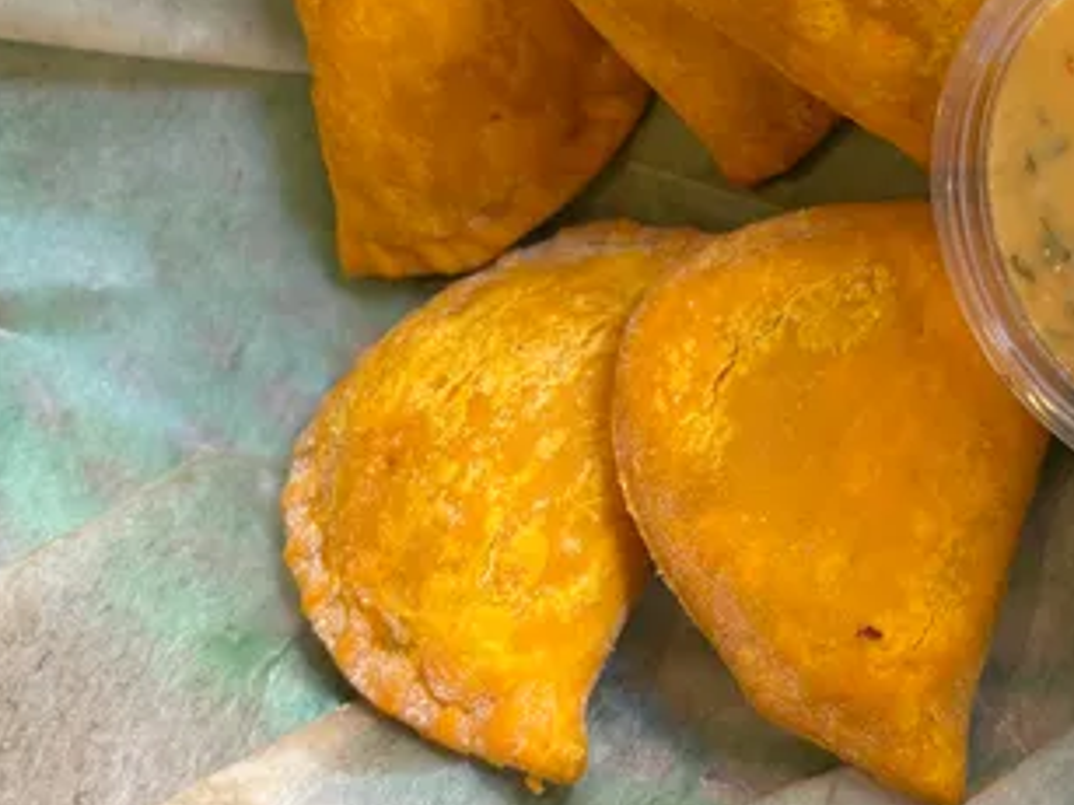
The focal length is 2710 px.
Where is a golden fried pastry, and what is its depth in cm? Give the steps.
Pixel: (830, 477)
Opposite edges: (767, 225), (907, 792)
Apparent size = sqrt((907 - 767)**2 + (792 - 225)**2) = 584 px
Actual size ~ 6.8 cm
Depth = focal length * actual size / apparent size = 2710 * 6.8 / 584 = 31.6 cm
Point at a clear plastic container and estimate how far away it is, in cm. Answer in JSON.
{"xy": [1047, 369], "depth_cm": 30.7}
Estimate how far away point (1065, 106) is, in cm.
29.6
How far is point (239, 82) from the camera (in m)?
0.376
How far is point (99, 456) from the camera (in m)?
0.357
